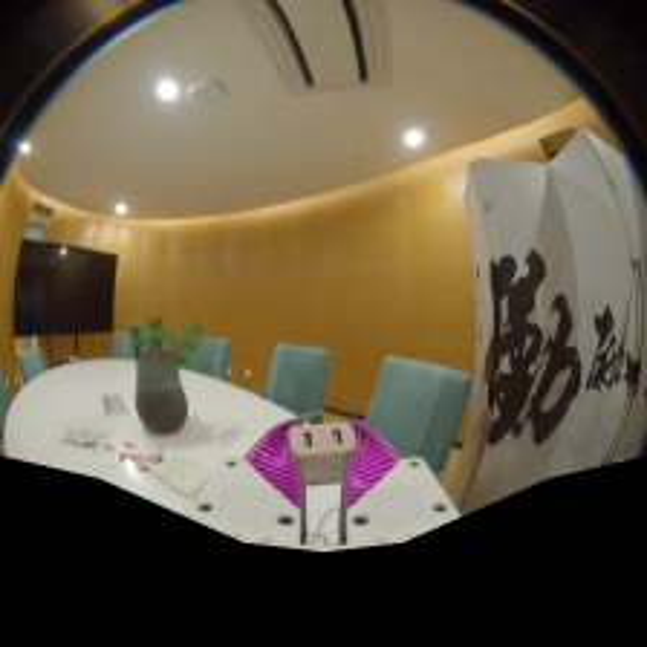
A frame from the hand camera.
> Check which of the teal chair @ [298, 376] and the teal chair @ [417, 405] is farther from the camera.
teal chair @ [298, 376]
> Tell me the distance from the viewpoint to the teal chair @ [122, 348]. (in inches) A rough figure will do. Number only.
68
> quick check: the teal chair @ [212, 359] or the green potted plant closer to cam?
green potted plant
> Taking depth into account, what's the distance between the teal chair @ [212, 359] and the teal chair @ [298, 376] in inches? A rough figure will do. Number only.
31
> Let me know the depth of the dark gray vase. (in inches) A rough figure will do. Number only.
25
